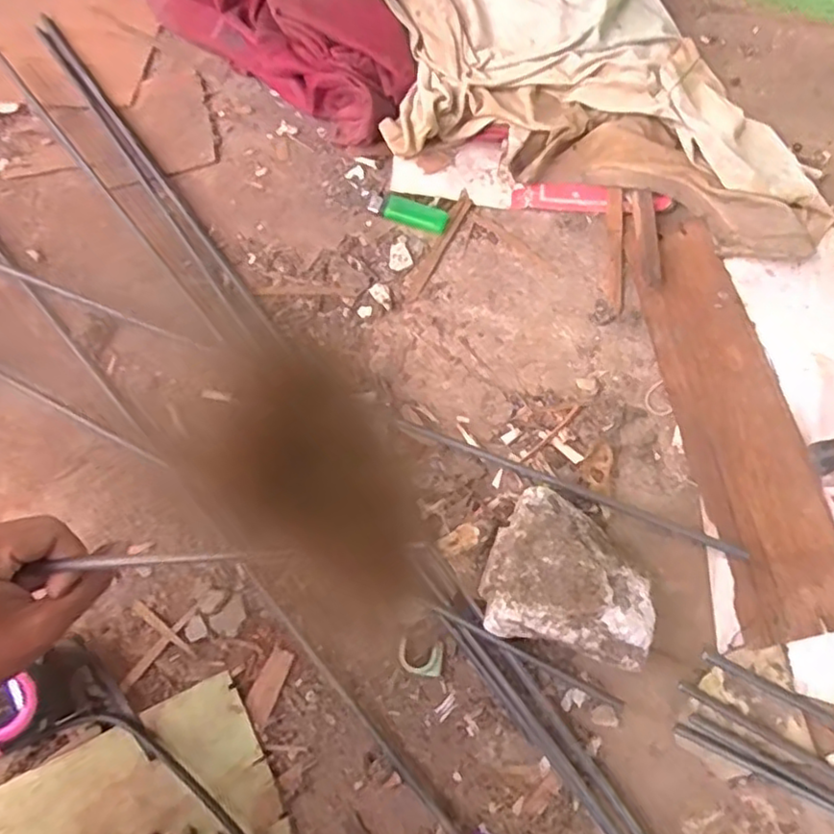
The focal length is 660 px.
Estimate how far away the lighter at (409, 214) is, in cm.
64.9
